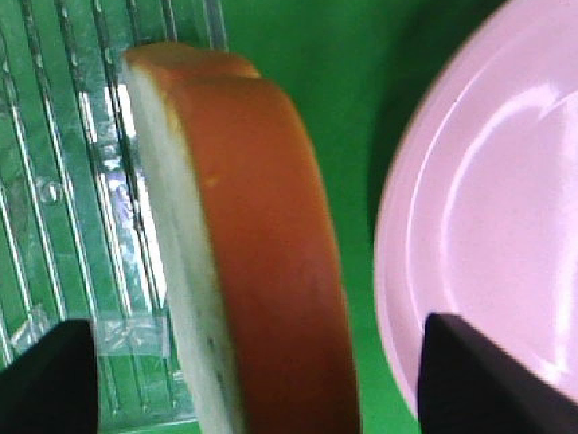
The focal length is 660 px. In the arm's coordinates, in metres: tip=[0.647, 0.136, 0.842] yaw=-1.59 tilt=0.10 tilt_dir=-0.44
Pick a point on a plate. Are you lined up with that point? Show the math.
Plate: pixel (534, 215)
Spot straight below the gripper: (254, 363)
Gap right in the image ≈ 0.101 m
Gap up in the image ≈ -0.004 m
Image right, in the arm's axes = (cos(yaw), sin(yaw)) = (cos(-1.59), sin(-1.59)) = (-0.019, -1.000)
Image up, in the arm's axes = (-sin(yaw), cos(yaw)) = (1.000, -0.019)
Move = gap right × image right + gap up × image up = 0.101 × (-0.019, -1.000) + (-0.004) × (1.000, -0.019) = (-0.006, -0.101) m
Target = tip + move = (0.647, 0.136) + (-0.006, -0.101) = (0.641, 0.035) m
Length of the move = √((-0.006)² + (-0.101)²) = 0.101 m
Lined up (within 0.02 m)? 0.101 ≥ 0.02, so no
